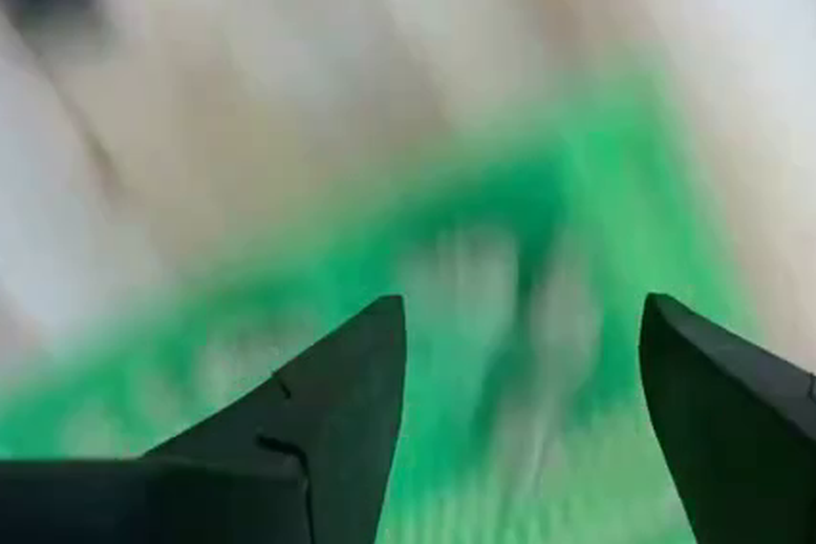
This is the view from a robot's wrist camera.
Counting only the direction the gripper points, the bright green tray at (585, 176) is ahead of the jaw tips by 0.080 meters.
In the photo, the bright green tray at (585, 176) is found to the right of the gripper.
